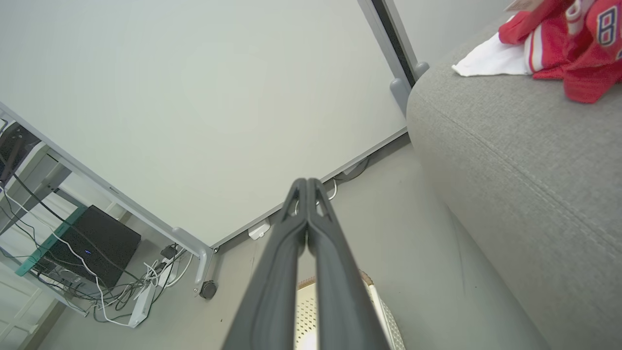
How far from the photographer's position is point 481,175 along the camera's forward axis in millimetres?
253

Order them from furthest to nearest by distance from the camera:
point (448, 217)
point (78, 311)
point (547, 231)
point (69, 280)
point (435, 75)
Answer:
point (78, 311), point (69, 280), point (448, 217), point (435, 75), point (547, 231)

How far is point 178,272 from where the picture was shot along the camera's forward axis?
1214 mm

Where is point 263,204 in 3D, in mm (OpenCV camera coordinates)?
(-173, 120, 923)

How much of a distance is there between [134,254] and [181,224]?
1.468 m

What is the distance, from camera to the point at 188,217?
929 millimetres

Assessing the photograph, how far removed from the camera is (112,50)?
1.958 feet

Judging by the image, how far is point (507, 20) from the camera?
34.4cm

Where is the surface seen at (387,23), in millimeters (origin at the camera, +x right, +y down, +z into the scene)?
(212, -402, 627)

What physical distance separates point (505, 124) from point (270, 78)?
576 millimetres

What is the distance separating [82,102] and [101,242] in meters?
1.620

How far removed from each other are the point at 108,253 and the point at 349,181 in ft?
6.467

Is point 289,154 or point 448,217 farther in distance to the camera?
point 289,154

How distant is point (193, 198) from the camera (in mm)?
882

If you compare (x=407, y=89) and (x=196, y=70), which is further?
(x=407, y=89)

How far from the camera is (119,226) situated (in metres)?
2.003

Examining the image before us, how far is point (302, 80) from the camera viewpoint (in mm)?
682

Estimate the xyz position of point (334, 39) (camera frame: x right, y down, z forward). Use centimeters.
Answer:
(7.0, -35.7, 63.1)

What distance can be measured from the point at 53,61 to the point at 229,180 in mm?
573

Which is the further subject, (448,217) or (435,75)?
(448,217)

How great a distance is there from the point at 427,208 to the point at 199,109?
70.6cm

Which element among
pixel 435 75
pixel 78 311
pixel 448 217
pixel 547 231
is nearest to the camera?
pixel 547 231

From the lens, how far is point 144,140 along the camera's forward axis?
2.430 feet
